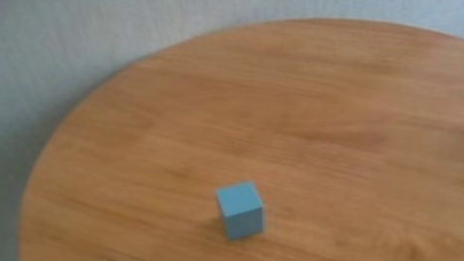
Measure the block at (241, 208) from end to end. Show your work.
Real size ≈ 4.2 cm
Opposite edges: (234, 184), (249, 235)
Apparent size = sqrt((249 - 234)^2 + (235 - 184)^2) = 53 px
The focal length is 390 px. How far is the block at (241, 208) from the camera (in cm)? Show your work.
Distance from the camera = focal length * real size / apparent size = 390 * 4.2 / 53 = 30.9 cm
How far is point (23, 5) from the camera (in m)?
0.417
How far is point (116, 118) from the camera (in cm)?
43.6
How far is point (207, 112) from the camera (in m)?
0.436
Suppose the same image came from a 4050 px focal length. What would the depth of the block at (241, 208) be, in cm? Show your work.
Distance from the camera = focal length * real size / apparent size = 4050 * 4.2 / 53 = 320.9 cm
